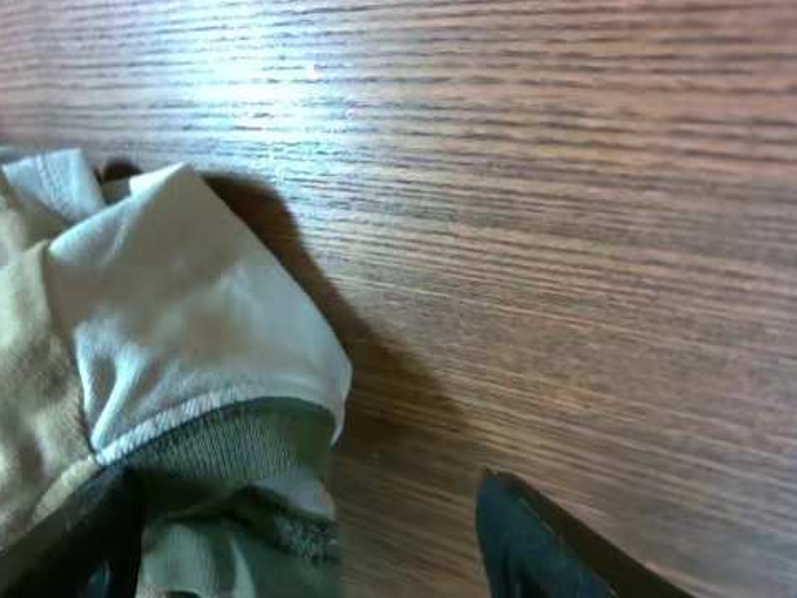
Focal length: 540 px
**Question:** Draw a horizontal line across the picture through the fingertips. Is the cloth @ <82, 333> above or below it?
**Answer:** Above.

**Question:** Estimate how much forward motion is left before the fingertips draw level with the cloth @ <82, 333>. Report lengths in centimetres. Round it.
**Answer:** 2 centimetres.

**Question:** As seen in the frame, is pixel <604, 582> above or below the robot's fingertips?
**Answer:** Below.

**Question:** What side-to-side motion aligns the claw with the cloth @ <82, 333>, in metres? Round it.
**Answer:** 0.05 metres to the left.

